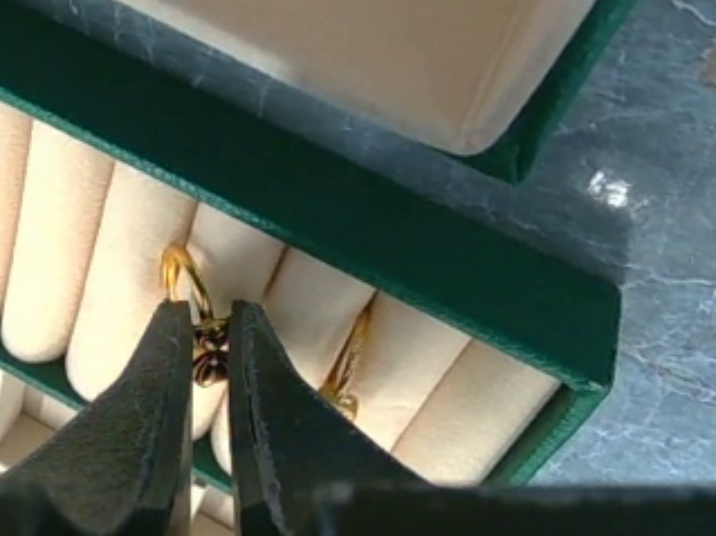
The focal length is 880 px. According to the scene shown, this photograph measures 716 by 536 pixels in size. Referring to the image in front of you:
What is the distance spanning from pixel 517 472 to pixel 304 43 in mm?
96

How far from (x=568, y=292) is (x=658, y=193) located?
0.066 ft

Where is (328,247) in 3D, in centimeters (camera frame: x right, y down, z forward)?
(-0.5, -0.3, 13.5)

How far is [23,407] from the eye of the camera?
0.671 feet

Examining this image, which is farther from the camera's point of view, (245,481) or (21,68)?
(21,68)

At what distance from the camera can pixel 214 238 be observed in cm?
14.1

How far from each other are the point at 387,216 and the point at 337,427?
0.188 feet

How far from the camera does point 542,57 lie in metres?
0.064

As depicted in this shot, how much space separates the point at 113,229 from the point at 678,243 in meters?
0.090

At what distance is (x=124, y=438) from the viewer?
87 mm

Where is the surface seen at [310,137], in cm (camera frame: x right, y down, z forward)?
(-0.8, -2.2, 15.0)

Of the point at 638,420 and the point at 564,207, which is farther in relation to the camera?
the point at 638,420

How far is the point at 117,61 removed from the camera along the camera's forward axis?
14.8cm

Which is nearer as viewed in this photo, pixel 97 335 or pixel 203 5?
pixel 203 5

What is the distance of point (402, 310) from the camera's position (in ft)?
0.453

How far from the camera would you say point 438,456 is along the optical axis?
153 millimetres

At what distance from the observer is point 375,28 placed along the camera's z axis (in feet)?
0.254

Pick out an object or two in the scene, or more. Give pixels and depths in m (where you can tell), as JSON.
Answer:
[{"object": "green tray", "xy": [185, 133], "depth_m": 0.142}, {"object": "gold ring", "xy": [185, 276]}]
